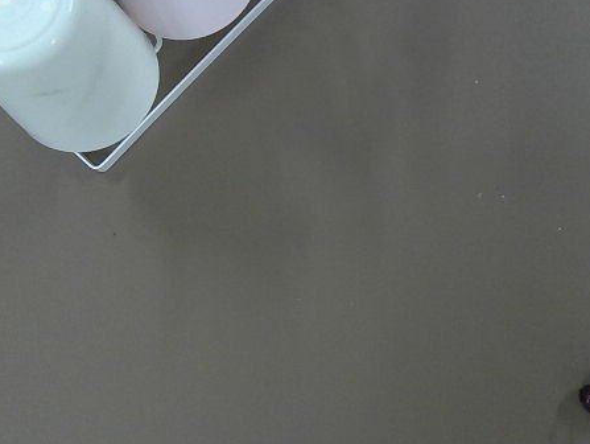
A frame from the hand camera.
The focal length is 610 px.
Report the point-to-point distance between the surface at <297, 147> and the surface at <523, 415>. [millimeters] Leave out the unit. 218
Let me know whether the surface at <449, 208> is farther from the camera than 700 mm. No
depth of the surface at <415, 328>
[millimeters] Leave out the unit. 386
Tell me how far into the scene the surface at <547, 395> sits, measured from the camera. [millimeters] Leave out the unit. 387
